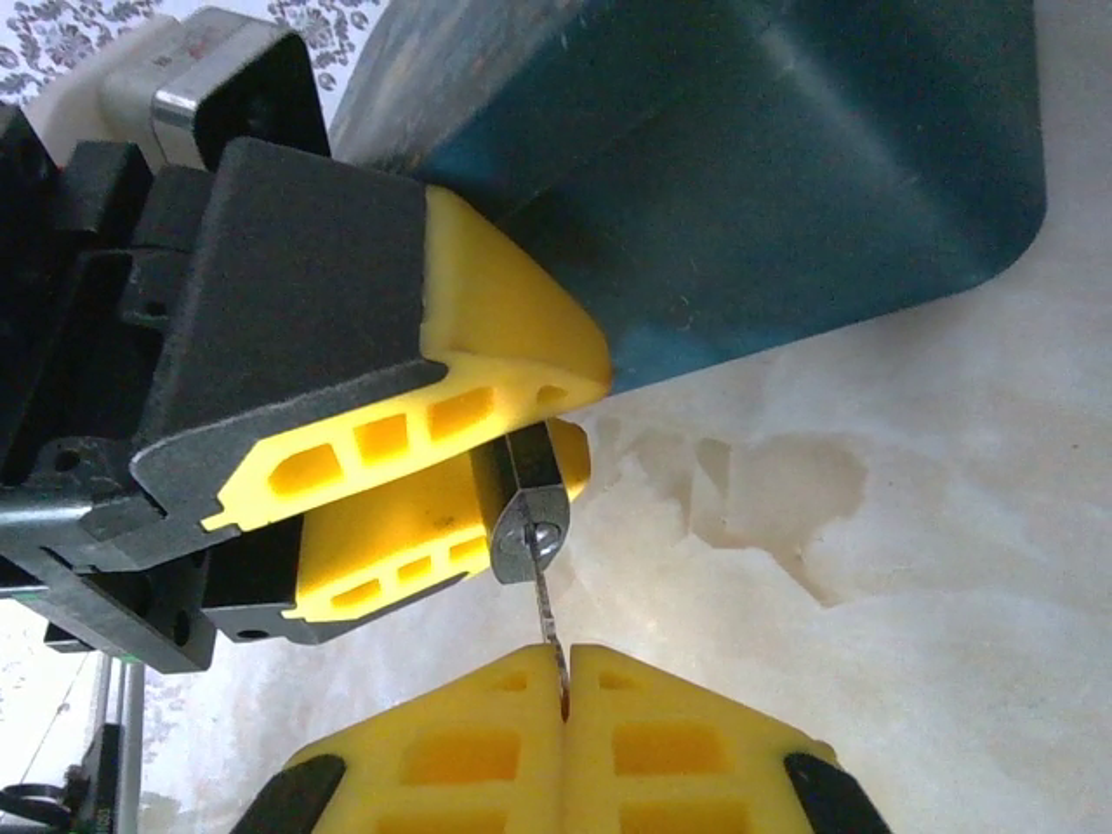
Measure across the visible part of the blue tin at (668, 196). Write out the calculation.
Physical size ≈ 8.8 cm
Endpoints: (463, 196), (1045, 196)
Apparent size = 1045 - 463 = 582 px
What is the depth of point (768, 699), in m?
0.113
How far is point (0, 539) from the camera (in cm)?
8.4
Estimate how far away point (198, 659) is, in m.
0.128
